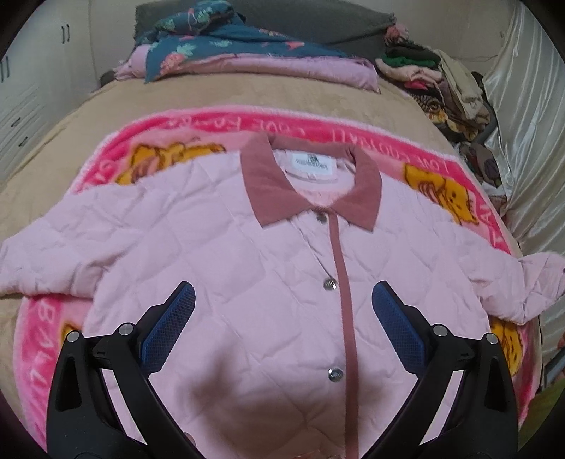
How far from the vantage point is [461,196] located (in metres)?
0.40

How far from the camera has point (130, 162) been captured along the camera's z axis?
0.35 m

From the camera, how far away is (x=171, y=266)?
8.46 inches

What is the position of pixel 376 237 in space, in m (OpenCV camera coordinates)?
(0.128, 0.017, 0.274)

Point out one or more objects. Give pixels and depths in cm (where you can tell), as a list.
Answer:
- pale curtain [530,123]
- pink cartoon blanket [53,329]
- beige bed cover [247,99]: 62.7 cm
- pink quilted jacket [247,268]: 23.0 cm
- darker pink collar [272,187]: 29.8 cm

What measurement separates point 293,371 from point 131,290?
187mm

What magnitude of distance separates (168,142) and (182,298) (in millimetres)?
418

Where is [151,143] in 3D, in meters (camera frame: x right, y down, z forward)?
(-0.284, -0.177, 0.387)

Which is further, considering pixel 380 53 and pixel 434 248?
pixel 380 53

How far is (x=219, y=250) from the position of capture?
23.8 centimetres

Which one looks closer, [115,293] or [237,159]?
[115,293]

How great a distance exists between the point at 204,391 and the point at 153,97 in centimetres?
92.6

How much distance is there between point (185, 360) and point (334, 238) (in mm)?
219

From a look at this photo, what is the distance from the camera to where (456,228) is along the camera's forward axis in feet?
0.97

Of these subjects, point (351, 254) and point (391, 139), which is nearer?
point (351, 254)

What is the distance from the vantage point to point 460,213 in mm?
378

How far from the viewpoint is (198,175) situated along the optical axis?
0.991ft

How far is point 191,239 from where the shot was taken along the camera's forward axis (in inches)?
9.46
